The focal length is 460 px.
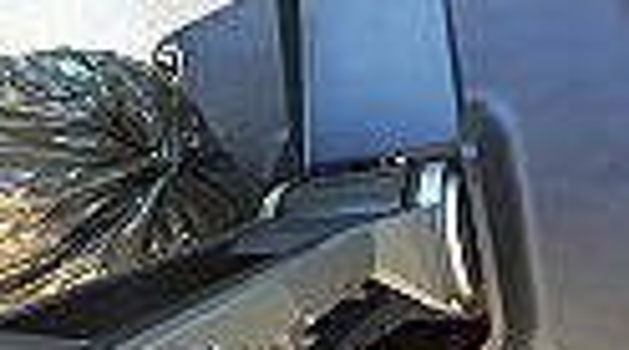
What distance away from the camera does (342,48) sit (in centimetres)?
50.5

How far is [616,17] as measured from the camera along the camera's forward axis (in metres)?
0.345

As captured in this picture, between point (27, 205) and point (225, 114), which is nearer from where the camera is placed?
point (27, 205)

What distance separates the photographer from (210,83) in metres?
0.577

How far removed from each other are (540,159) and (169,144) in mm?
289

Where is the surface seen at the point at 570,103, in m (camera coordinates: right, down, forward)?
(0.199, -0.056, 0.361)

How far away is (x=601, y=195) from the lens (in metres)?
0.353

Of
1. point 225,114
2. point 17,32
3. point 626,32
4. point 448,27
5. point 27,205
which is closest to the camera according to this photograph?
point 27,205

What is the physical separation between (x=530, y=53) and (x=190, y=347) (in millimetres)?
344

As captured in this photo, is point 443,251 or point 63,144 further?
point 443,251

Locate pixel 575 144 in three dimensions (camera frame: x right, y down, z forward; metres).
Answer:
(0.202, -0.024, 0.359)

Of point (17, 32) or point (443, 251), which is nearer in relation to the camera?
point (443, 251)

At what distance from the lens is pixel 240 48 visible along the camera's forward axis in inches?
21.79

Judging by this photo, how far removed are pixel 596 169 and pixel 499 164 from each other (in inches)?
2.66

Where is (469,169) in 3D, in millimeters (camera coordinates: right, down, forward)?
(125, -4, 375)

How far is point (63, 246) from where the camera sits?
30.3 centimetres

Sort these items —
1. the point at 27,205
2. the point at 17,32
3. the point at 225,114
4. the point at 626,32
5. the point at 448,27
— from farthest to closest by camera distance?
the point at 17,32, the point at 225,114, the point at 448,27, the point at 626,32, the point at 27,205

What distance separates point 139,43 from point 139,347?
921 millimetres

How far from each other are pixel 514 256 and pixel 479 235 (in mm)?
37

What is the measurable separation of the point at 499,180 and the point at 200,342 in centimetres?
29.4

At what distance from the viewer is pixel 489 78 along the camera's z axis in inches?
15.30

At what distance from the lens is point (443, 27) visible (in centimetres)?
41.5

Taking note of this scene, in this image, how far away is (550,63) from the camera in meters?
0.367
